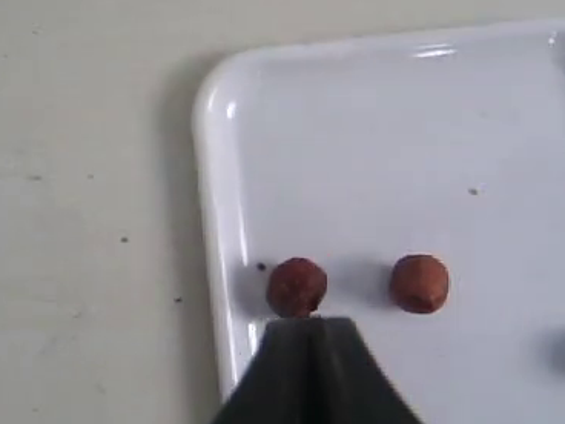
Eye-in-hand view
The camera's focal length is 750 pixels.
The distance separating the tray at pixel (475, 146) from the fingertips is 23.6 cm.
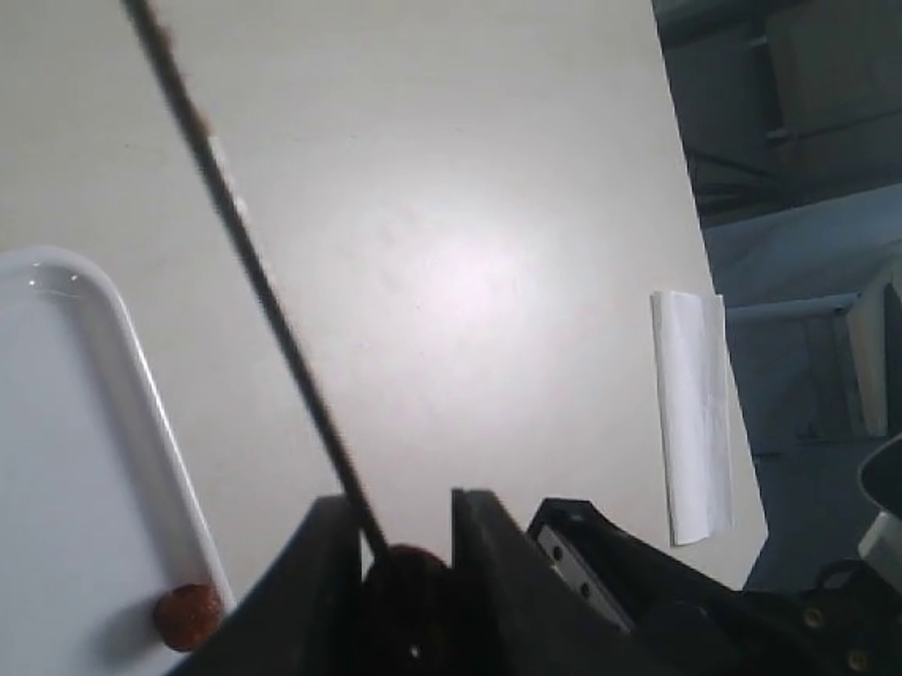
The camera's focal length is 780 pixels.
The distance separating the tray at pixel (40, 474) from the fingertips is 21.0 cm.
